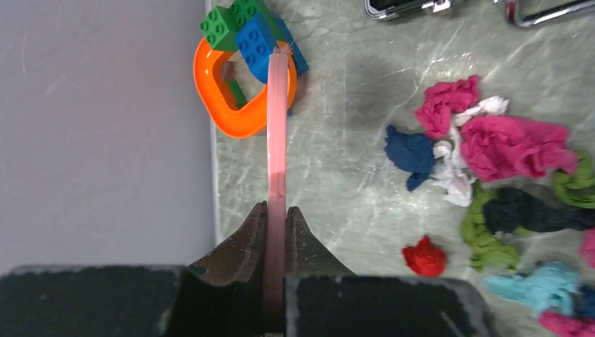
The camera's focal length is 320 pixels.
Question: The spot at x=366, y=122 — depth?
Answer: 334 mm

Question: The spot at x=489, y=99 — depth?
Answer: 262 mm

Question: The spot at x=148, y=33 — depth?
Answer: 379 mm

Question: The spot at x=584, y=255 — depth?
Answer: 245 mm

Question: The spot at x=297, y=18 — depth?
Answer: 349 mm

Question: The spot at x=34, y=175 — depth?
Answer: 304 mm

